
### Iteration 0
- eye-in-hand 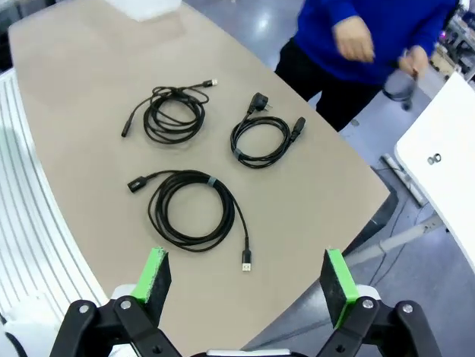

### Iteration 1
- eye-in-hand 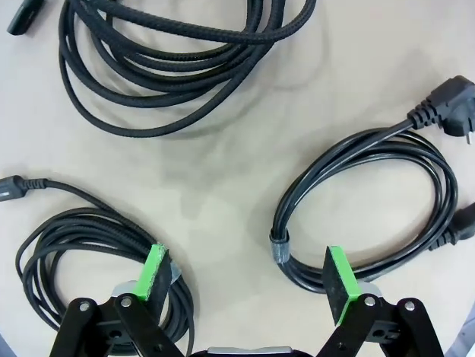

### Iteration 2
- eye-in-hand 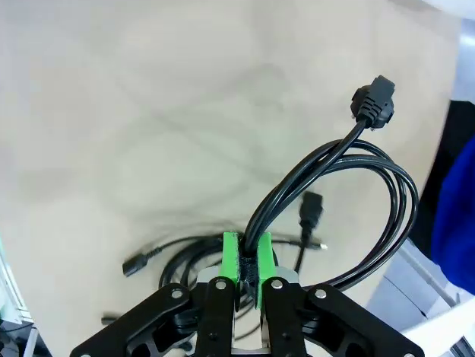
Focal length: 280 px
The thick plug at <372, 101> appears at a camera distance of 141 millimetres.
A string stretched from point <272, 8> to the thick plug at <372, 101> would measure 149 millimetres.
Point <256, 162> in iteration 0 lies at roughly 546 millimetres from the camera.
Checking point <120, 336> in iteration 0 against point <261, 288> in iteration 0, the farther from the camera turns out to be point <261, 288> in iteration 0.
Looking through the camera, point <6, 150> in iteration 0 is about 584 millimetres away.
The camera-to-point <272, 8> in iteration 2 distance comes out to 225 millimetres.
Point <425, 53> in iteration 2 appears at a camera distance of 275 millimetres.
